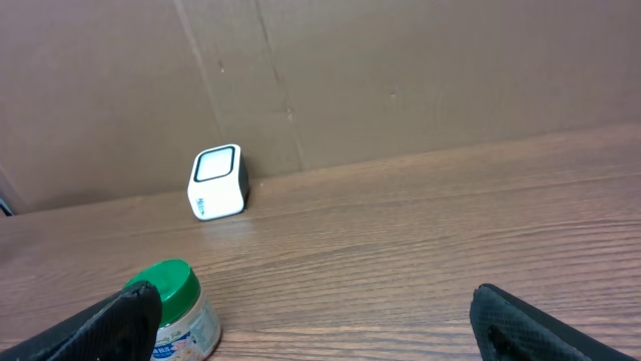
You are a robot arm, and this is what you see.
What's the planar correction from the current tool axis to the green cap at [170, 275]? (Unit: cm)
13.4 centimeters to the left and 13.0 centimeters down
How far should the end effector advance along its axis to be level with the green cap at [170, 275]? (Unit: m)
0.158 meters
